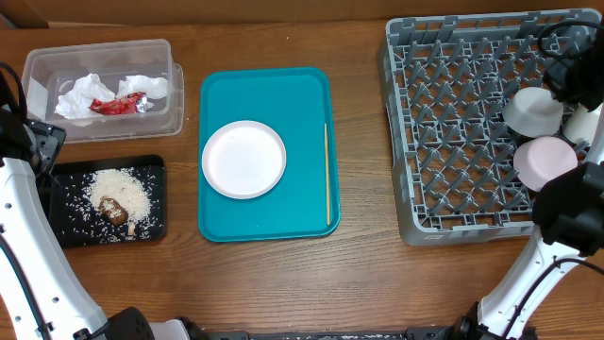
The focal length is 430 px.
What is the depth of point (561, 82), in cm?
72.0
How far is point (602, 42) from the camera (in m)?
0.59
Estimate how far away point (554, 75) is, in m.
0.72
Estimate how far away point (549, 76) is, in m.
0.73
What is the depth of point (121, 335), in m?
0.40
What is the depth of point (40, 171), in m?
0.56
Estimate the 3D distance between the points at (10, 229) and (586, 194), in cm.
60.0
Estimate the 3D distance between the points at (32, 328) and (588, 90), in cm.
81.2
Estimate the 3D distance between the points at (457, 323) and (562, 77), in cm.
44.9
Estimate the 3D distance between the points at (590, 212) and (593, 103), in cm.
26.6
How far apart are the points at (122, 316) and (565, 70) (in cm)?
75.5
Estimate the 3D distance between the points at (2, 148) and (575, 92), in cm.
80.1
